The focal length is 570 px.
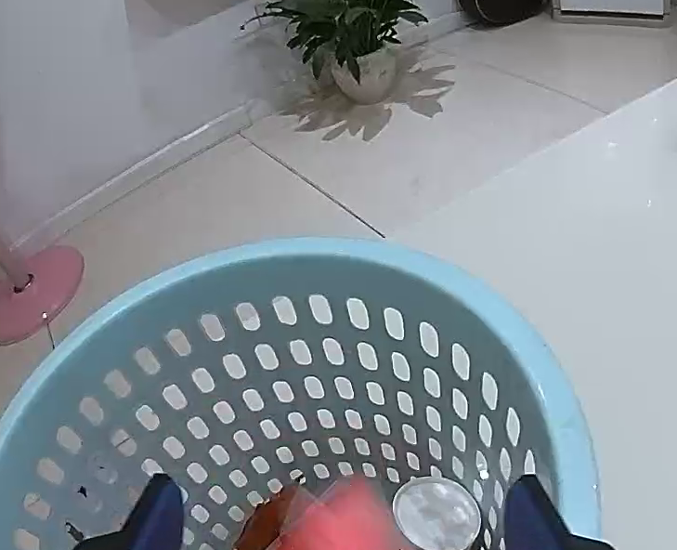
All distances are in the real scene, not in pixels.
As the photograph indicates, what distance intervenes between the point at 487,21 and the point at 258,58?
90.3 cm

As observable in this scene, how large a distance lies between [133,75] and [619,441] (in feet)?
5.240

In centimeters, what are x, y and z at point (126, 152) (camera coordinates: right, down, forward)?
(-65.1, -39.0, 166.7)

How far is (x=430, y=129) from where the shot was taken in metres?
1.559

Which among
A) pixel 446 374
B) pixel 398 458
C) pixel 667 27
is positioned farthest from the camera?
pixel 667 27

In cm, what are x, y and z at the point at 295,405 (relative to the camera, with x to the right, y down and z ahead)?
(-2.6, 7.8, 33.9)

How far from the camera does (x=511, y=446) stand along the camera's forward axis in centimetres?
21.9

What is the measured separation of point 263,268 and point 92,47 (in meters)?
1.494

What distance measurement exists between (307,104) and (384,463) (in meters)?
1.637

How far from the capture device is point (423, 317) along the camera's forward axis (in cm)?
25.3

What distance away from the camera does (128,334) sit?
0.285m

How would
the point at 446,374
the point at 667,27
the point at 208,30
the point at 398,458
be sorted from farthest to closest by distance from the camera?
the point at 667,27
the point at 208,30
the point at 398,458
the point at 446,374

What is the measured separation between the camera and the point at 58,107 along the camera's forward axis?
1.477 metres

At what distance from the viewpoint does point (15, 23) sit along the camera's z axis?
128.3 cm

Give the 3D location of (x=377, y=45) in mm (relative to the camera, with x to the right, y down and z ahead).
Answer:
(112, -685, 1611)

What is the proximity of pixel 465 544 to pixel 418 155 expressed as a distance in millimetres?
1295

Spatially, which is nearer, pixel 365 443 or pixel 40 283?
pixel 365 443

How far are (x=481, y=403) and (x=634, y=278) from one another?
14.94 inches

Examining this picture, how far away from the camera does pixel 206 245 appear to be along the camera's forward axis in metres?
1.416

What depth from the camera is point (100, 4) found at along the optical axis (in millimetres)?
1394

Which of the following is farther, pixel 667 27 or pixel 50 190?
pixel 667 27

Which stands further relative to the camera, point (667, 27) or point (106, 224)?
point (667, 27)

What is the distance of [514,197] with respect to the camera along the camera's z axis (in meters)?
0.660
